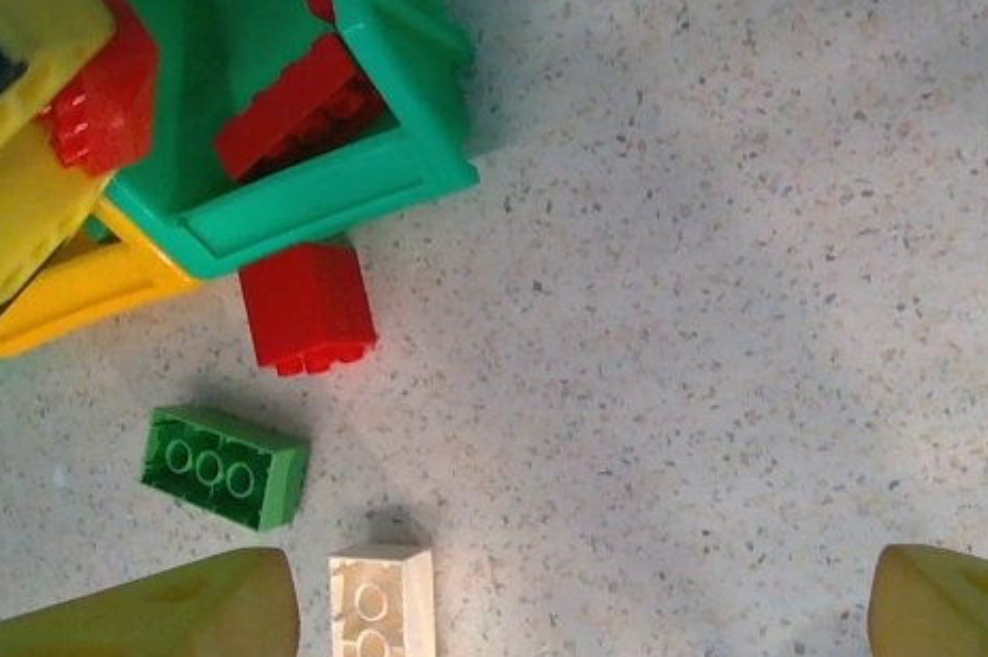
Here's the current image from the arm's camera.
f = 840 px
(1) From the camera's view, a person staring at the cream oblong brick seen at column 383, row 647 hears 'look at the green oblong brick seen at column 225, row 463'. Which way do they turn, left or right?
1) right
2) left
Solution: 2)
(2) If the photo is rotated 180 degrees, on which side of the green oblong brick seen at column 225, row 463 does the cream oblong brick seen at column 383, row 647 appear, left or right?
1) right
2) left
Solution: 2)
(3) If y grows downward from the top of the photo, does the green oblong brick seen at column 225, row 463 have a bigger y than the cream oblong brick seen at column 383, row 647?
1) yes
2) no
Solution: 2)
